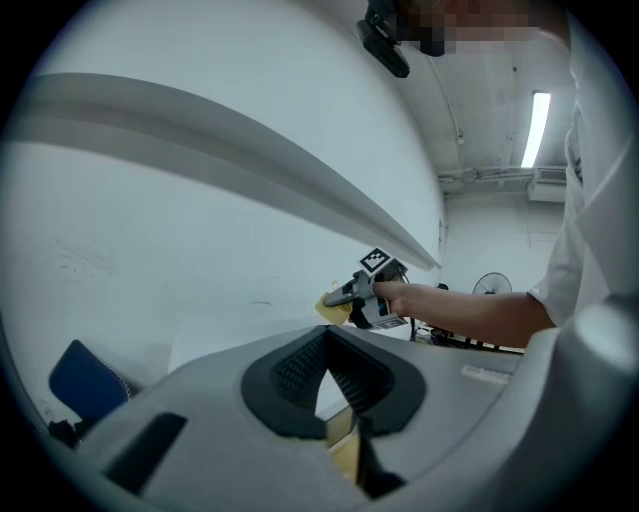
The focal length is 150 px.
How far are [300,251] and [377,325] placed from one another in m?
0.429

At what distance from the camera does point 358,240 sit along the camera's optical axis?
2.844 feet

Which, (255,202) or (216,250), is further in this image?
(255,202)

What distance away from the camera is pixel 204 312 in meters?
0.386

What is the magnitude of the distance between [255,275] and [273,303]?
13.1 centimetres

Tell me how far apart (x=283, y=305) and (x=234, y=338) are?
218 mm

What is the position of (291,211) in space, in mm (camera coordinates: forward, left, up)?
(574, 120, 172)

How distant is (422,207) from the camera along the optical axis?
124.1 centimetres

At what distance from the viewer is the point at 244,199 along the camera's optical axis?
17.99 inches

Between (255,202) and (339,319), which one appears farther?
(255,202)

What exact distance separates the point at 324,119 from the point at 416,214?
40.74 inches

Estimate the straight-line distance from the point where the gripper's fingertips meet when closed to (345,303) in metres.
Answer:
0.240

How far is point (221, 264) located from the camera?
0.422 metres

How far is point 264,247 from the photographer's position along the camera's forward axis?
51.5cm

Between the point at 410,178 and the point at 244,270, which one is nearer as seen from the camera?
the point at 244,270

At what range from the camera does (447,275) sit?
2.449 m

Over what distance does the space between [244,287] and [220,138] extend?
19.79 inches

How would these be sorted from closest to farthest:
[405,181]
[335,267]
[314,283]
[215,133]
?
[215,133]
[314,283]
[335,267]
[405,181]

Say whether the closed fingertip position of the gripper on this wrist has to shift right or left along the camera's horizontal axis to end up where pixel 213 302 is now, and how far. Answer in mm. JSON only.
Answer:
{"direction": "left", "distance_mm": 350}

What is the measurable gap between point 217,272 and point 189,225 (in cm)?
16.6

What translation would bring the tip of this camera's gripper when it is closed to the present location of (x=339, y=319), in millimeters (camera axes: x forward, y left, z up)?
(230, -36, -99)

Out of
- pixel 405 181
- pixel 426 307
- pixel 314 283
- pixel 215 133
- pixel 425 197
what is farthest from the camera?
pixel 425 197

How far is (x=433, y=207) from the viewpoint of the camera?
5.335 feet

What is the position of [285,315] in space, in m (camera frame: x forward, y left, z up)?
(0.576, 0.147, -0.244)

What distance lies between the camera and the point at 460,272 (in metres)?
2.251

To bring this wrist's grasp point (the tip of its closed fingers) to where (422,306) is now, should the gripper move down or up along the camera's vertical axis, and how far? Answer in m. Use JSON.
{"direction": "down", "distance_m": 0.040}

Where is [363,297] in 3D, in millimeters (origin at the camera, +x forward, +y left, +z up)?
(284, -83, -83)
